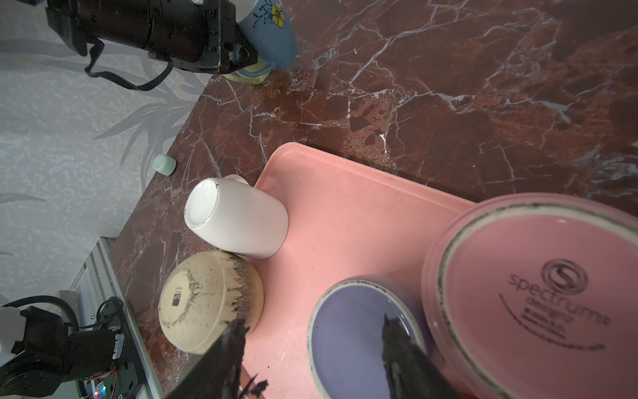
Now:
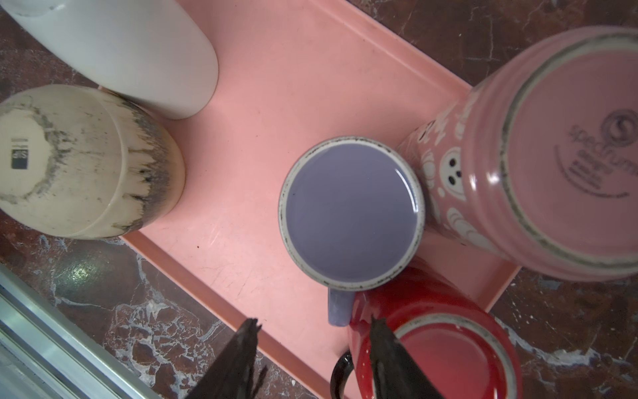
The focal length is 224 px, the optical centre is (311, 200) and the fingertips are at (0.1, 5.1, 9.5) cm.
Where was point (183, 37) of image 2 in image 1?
[265, 212]
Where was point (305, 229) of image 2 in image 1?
[326, 360]
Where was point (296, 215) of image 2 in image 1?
[320, 347]
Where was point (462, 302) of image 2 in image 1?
out of view
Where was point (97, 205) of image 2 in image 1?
[205, 329]
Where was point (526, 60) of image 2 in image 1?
[454, 223]
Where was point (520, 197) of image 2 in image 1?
[470, 346]
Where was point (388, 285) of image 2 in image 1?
out of view
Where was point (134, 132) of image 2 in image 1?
[232, 277]
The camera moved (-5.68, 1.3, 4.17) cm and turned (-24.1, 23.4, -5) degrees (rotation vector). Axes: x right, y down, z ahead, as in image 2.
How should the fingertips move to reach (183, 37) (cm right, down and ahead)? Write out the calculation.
In image 1: (265, 212)
Lens distortion: small, but non-square pixels can throw off triangulation
Depth: about 16.2 cm
Right of the camera: about -9.2 cm
Down from the camera: about -11.1 cm
From the fingertips = (right, down, depth) - fingertips = (-9.2, -11.1, 16.2) - (0.1, 5.1, 9.5) = (-9.3, -16.2, 6.7) cm
Between the fingers? no
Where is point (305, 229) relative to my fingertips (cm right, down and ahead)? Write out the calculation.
In image 1: (326, 360)
Lens distortion: small
With the camera's turn undone = (326, 360) rotated by (24.1, -23.4, 5) degrees = (227, 247)
Shift in x = 227 - 305 = -78 px
Pixels from centre = 227 - 311 = -84 px
Depth = (focal length * move right - pixels from centre * move ahead) / shift = (224 * (-5.68) - (-84) * 4.17) / (-78) = (-1272.32 - (-350.28)) / (-78) = -922.04 / (-78) = 11.8 cm
Right of the camera = (x - centre x) * depth / focal length = (305 - 311) * 11.8 / 224 = -0.3 cm
Down from the camera = (y - centre y) * depth / focal length = (229 - 200) * 11.8 / 224 = 1.5 cm
From the fingertips = (right, down, depth) - fingertips = (-0.3, 1.5, 11.8) - (0.1, 5.1, 9.5) = (-0.4, -3.6, 2.3) cm
Between the fingers? no
